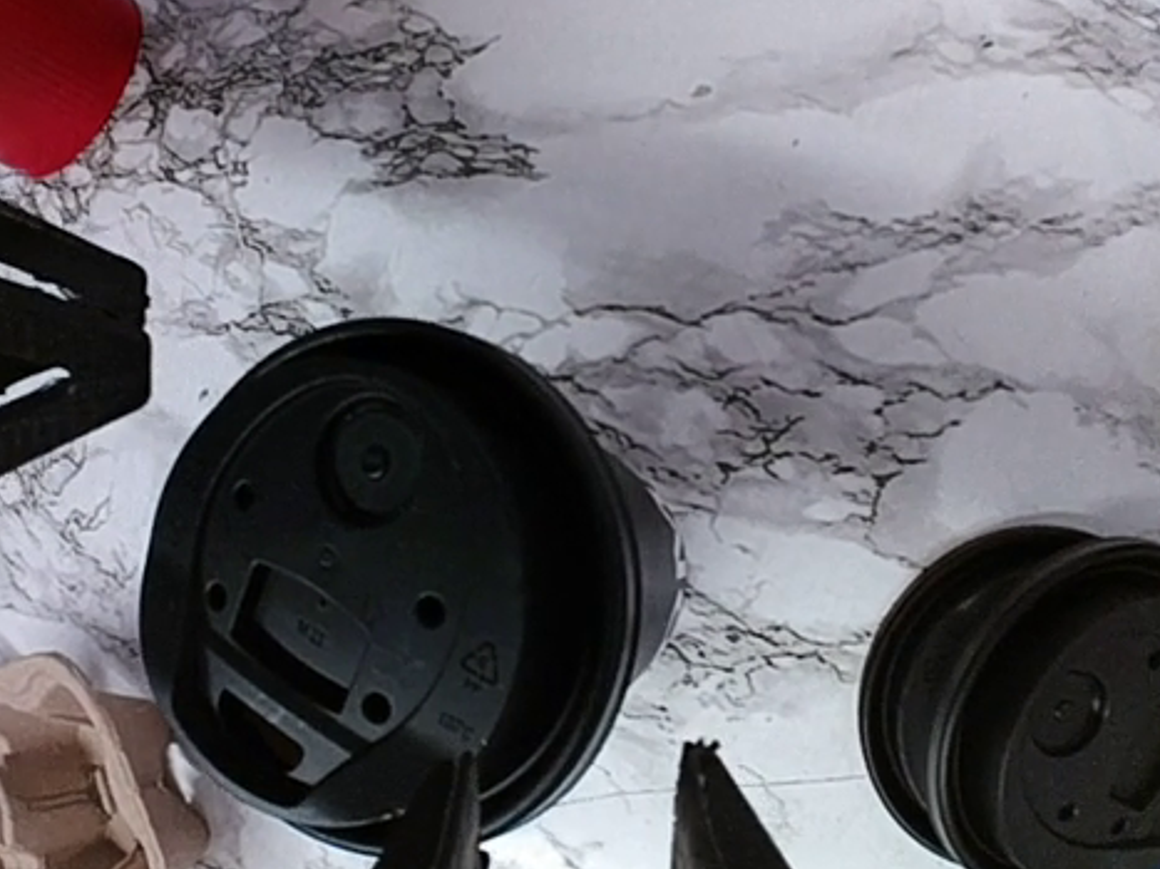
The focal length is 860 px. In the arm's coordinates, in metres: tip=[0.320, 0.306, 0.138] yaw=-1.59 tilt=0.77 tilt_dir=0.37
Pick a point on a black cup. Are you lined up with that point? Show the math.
Black cup: pixel (406, 572)
Going straight down, the gripper lands at: (742, 668)
Gap right in the image ≈ -0.028 m
Gap up in the image ≈ 0.027 m
Image right, in the arm's axes = (cos(yaw), sin(yaw)) = (cos(-1.59), sin(-1.59)) = (-0.019, -1.000)
Image up, in the arm's axes = (-sin(yaw), cos(yaw)) = (1.000, -0.019)
Move = gap right × image right + gap up × image up = -0.028 × (-0.019, -1.000) + 0.027 × (1.000, -0.019) = (0.028, 0.027) m
Target = tip + move = (0.320, 0.306) + (0.028, 0.027) = (0.348, 0.333) m
Distance to move = √(0.028² + 0.027²) = 0.039 m
Lined up (within 0.02 m)? 0.039 ≥ 0.02, so no
